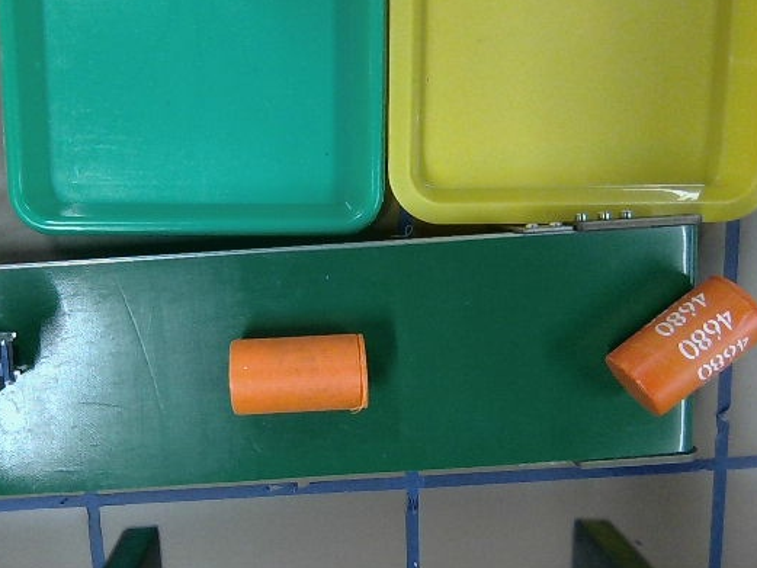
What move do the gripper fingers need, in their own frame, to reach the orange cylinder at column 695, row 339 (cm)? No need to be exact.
21 cm right, 0 cm up and 24 cm forward in the gripper frame.
